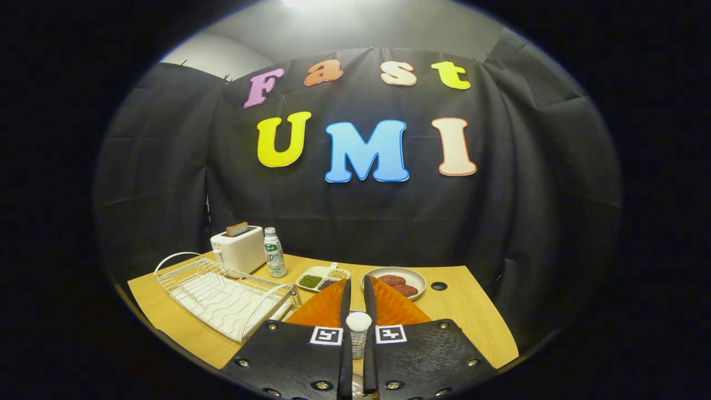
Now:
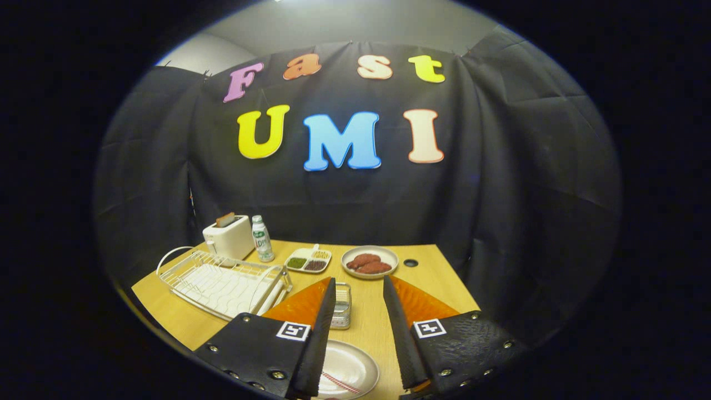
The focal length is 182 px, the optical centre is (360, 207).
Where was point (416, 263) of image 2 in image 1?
[445, 286]
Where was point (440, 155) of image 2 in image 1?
[472, 168]
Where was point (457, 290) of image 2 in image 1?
[488, 313]
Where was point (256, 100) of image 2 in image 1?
[277, 106]
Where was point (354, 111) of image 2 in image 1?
[379, 120]
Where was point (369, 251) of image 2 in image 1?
[393, 272]
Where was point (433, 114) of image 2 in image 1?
[463, 123]
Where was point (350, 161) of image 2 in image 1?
[375, 173]
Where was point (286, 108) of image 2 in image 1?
[308, 114]
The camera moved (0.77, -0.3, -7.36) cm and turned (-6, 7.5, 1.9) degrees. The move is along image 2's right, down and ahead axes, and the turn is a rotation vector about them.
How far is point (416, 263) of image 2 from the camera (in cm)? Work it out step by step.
Match in image 1: (445, 286)
Lens distortion: too large to triangulate
Depth by eye ≈ 62.5 cm
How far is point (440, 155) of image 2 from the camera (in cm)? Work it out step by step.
Match in image 1: (472, 168)
Lens distortion: too large to triangulate
Depth by eye ≈ 75.4 cm
